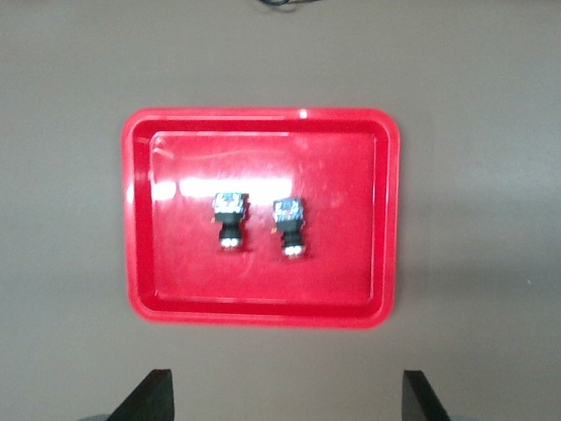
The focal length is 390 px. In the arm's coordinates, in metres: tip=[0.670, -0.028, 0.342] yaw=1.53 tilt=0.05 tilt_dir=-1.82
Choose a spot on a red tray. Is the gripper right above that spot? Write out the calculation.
Red tray: at (333, 159)
Where the gripper would land: (318, 274)
Offset right in the image ≈ 0.021 m
Offset up in the image ≈ 0.145 m
Image right, in the arm's axes = (cos(yaw), sin(yaw)) = (cos(1.53), sin(1.53)) = (0.041, 0.999)
Image up, in the arm's axes = (-sin(yaw), cos(yaw)) = (-0.999, 0.041)
Move = offset right · image right + offset up · image up = 0.021 · (0.041, 0.999) + 0.145 · (-0.999, 0.041) = (-0.144, 0.027) m
Target = tip + move = (0.670, -0.028) + (-0.144, 0.027) = (0.526, -0.001) m
Length of the move = √((-0.144)² + 0.027²) = 0.147 m
Lined up (within 0.02 m)? 0.147 ≥ 0.02, so no
